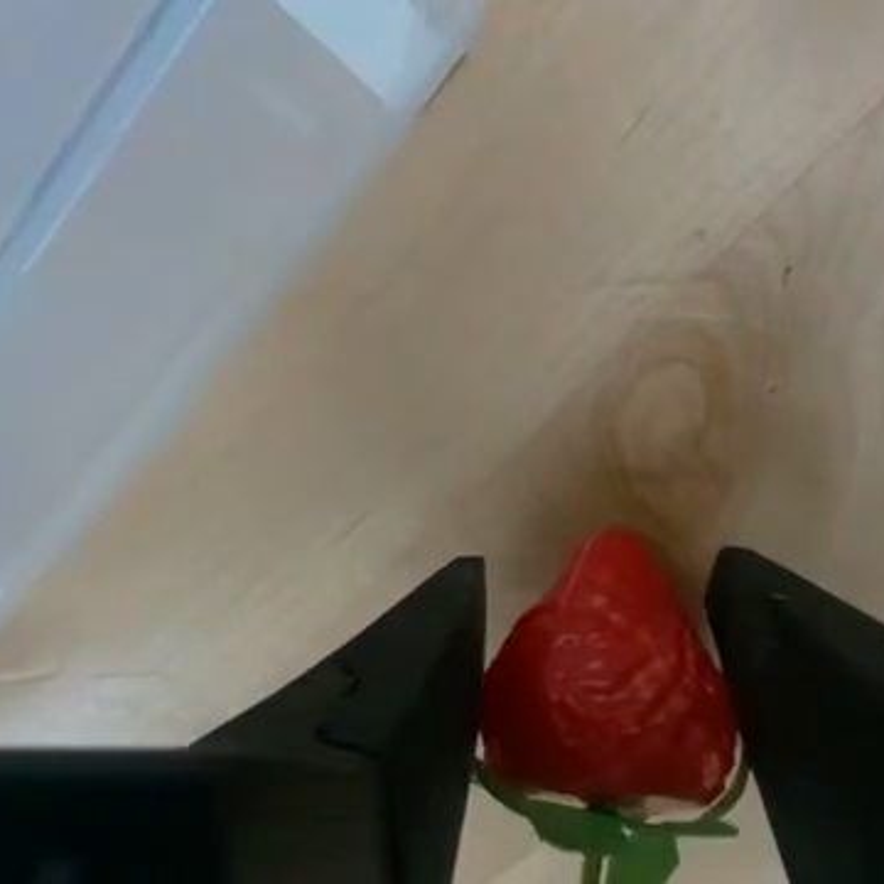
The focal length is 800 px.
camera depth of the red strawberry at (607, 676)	8.6cm
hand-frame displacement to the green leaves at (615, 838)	right by 0.2cm, down by 1.7cm, back by 2.7cm
